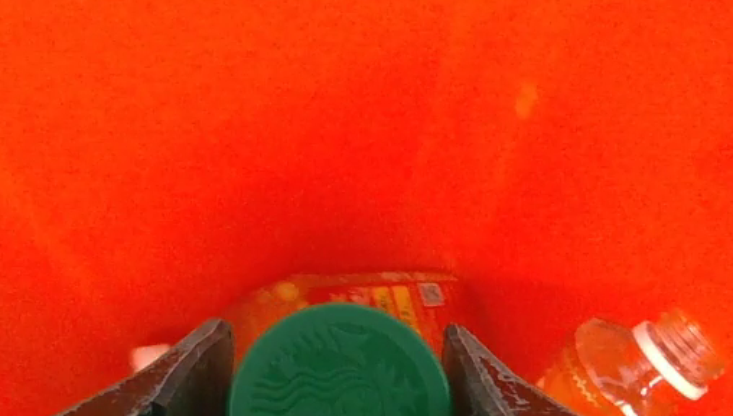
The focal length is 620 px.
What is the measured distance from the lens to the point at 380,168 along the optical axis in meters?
0.298

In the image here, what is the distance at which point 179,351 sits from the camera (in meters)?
0.117

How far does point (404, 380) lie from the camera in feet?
0.376

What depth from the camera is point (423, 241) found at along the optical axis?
1.109ft

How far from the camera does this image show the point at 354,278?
337 millimetres

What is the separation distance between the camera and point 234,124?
0.826ft

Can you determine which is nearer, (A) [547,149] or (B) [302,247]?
(A) [547,149]

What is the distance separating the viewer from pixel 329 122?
26.9 centimetres

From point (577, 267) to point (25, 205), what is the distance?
0.223 metres

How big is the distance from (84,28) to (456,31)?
0.448 ft

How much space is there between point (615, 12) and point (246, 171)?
0.511 ft

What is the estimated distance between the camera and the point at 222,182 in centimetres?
27.1

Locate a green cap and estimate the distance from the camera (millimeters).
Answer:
[339,415], 111 millimeters

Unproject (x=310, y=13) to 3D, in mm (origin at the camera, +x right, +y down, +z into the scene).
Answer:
(-20, -69, 230)

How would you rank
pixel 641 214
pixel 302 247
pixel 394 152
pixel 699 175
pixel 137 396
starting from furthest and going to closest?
pixel 302 247, pixel 394 152, pixel 641 214, pixel 699 175, pixel 137 396

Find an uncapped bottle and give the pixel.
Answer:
(638, 374)

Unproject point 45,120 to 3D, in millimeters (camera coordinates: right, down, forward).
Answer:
(-110, -30, 217)

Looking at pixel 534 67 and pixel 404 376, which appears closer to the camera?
pixel 404 376

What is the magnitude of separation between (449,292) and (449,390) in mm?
224
